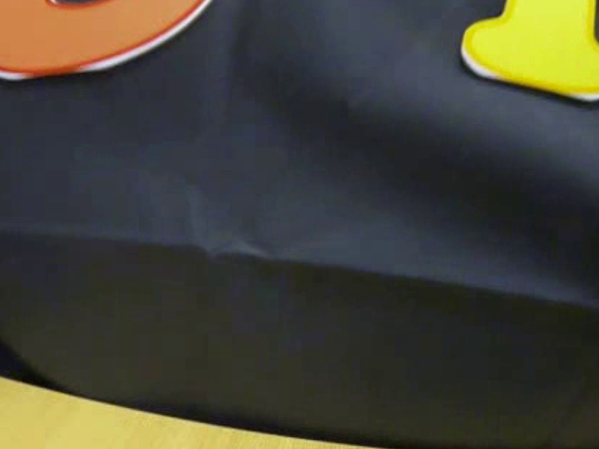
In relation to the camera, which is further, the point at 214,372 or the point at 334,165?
the point at 214,372

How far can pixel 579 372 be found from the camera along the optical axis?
0.284 meters

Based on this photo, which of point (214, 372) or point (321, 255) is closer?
point (321, 255)

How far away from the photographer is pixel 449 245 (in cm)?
29.1

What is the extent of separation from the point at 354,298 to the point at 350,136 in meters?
0.123

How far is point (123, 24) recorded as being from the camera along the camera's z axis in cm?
29.6

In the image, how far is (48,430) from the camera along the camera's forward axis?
12.72 inches

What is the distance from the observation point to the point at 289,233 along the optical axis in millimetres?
308

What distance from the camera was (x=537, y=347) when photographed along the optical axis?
29.0cm

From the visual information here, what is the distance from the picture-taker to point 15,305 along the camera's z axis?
36.1 cm

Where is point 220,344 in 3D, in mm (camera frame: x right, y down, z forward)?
(-61, 101, 339)

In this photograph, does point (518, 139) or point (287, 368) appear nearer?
point (518, 139)

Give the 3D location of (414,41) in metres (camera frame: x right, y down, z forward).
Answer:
(0.067, -0.136, 0.272)

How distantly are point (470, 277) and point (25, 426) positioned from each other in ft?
1.282

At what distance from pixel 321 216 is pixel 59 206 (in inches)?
7.92

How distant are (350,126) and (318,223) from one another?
0.075 metres

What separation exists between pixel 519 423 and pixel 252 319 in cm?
23.1

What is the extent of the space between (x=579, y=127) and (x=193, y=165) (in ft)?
0.834

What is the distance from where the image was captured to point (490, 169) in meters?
0.277

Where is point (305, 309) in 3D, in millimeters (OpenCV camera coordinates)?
(4, 67, 320)

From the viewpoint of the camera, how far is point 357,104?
28.5 cm
